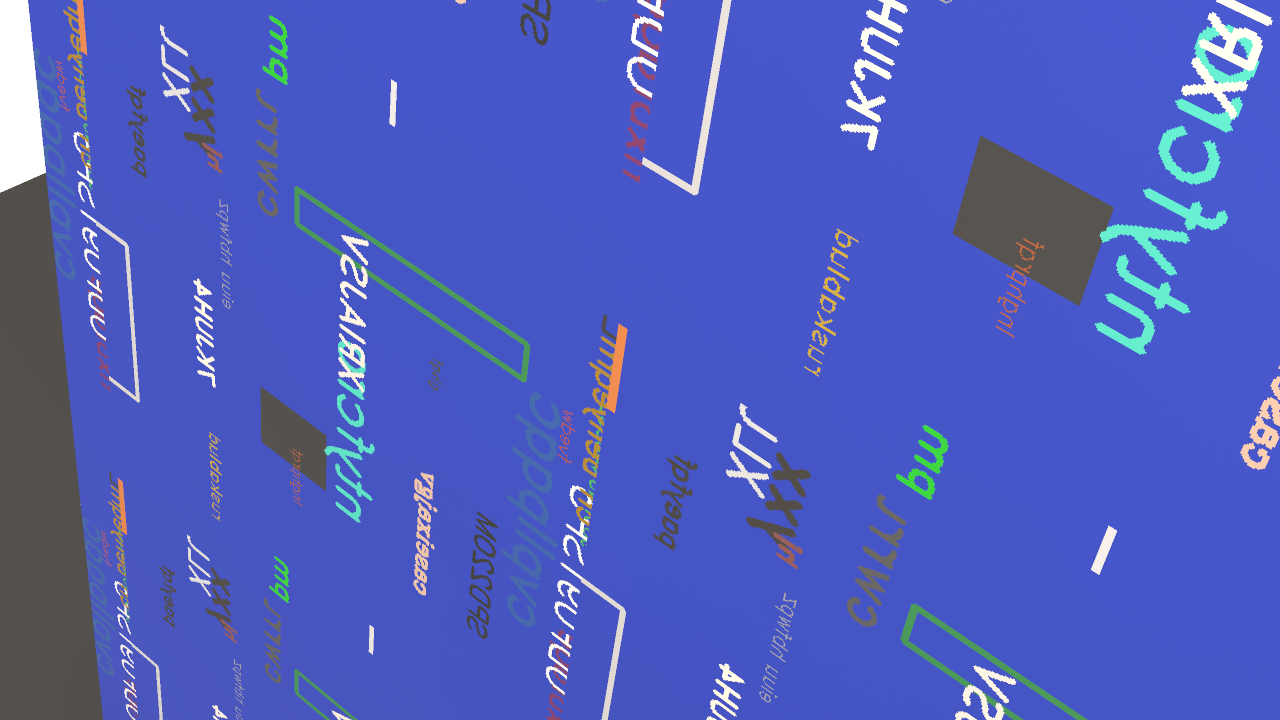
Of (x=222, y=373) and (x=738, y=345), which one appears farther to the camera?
(x=222, y=373)

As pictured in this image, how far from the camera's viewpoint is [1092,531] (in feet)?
0.576

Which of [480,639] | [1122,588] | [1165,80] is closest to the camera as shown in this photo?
[1165,80]

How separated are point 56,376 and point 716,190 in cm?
29.7

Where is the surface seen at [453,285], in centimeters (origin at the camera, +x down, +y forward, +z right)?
(-0.9, 22.3, -2.1)

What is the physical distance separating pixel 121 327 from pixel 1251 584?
0.174 m

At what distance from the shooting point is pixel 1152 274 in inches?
6.23

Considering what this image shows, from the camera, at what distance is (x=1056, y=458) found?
0.572ft

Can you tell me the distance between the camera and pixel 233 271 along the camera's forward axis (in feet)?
0.833

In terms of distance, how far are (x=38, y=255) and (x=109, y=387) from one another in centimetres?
19.9

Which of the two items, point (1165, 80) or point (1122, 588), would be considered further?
point (1122, 588)

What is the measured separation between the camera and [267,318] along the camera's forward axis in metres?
0.254

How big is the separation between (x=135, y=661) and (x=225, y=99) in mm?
135

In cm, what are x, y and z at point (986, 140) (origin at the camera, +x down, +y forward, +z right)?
(-1.8, 16.3, 2.9)

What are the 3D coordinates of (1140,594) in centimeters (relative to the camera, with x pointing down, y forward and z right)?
(2.1, 17.5, 4.5)

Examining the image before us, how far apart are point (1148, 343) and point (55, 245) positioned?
17.7 centimetres

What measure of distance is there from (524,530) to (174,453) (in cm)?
7.7

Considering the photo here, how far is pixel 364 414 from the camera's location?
0.249m

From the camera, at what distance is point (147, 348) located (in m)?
0.279

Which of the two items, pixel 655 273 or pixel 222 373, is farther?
pixel 222 373

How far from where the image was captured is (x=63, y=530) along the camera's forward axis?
41.3 cm

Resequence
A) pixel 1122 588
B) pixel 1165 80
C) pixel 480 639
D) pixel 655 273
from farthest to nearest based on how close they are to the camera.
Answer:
pixel 480 639
pixel 655 273
pixel 1122 588
pixel 1165 80

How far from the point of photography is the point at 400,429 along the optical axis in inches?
9.63
